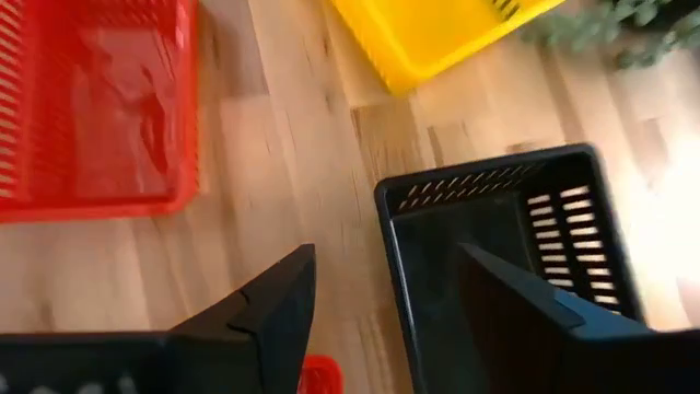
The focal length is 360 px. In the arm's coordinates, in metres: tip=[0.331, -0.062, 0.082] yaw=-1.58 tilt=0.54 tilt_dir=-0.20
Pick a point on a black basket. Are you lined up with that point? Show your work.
Black basket: pixel (518, 204)
Going straight down, the gripper lands at: (354, 257)
Offset right in the image ~ 0.103 m
Offset up in the image ~ 0.032 m
Image right, in the arm's axes = (cos(yaw), sin(yaw)) = (cos(-1.58), sin(-1.58)) = (-0.009, -1.000)
Image up, in the arm's axes = (-sin(yaw), cos(yaw)) = (1.000, -0.009)
Move = offset right * image right + offset up * image up = 0.103 * (-0.009, -1.000) + 0.032 * (1.000, -0.009) = (0.031, -0.103) m
Target = tip + move = (0.331, -0.062) + (0.031, -0.103) = (0.362, -0.165) m
Length of the move = sqrt(0.031**2 + (-0.103)**2) = 0.108 m
Lined up (within 0.02 m)? 0.108 >= 0.02, so no
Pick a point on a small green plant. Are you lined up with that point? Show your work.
Small green plant: pixel (574, 32)
Going straight down, the gripper lands at: (354, 257)
Offset right in the image ~ 0.139 m
Offset up in the image ~ 0.140 m
Image right, in the arm's axes = (cos(yaw), sin(yaw)) = (cos(-1.58), sin(-1.58)) = (-0.009, -1.000)
Image up, in the arm's axes = (-sin(yaw), cos(yaw)) = (1.000, -0.009)
Move = offset right * image right + offset up * image up = 0.139 * (-0.009, -1.000) + 0.140 * (1.000, -0.009) = (0.139, -0.140) m
Target = tip + move = (0.331, -0.062) + (0.139, -0.140) = (0.470, -0.202) m
Length of the move = sqrt(0.139**2 + (-0.140)**2) = 0.197 m
Lined up (within 0.02 m)? 0.197 >= 0.02, so no
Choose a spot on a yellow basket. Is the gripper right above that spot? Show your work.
Yellow basket: pixel (417, 34)
Going straight down, the gripper lands at: (354, 257)
Offset right in the image ~ 0.041 m
Offset up in the image ~ 0.141 m
Image right, in the arm's axes = (cos(yaw), sin(yaw)) = (cos(-1.58), sin(-1.58)) = (-0.009, -1.000)
Image up, in the arm's axes = (-sin(yaw), cos(yaw)) = (1.000, -0.009)
Move = offset right * image right + offset up * image up = 0.041 * (-0.009, -1.000) + 0.141 * (1.000, -0.009) = (0.141, -0.042) m
Target = tip + move = (0.331, -0.062) + (0.141, -0.042) = (0.472, -0.104) m
Length of the move = sqrt(0.141**2 + (-0.042)**2) = 0.147 m
Lined up (within 0.02 m)? 0.147 >= 0.02, so no
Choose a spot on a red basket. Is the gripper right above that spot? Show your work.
Red basket: pixel (98, 77)
Going straight down, the gripper lands at: (354, 257)
Offset right in the image ~ -0.145 m
Offset up in the image ~ 0.099 m
Image right, in the arm's axes = (cos(yaw), sin(yaw)) = (cos(-1.58), sin(-1.58)) = (-0.009, -1.000)
Image up, in the arm's axes = (-sin(yaw), cos(yaw)) = (1.000, -0.009)
Move = offset right * image right + offset up * image up = -0.145 * (-0.009, -1.000) + 0.099 * (1.000, -0.009) = (0.100, 0.144) m
Target = tip + move = (0.331, -0.062) + (0.100, 0.144) = (0.431, 0.082) m
Length of the move = sqrt(0.100**2 + 0.144**2) = 0.175 m
Lined up (within 0.02 m)? 0.175 >= 0.02, so no
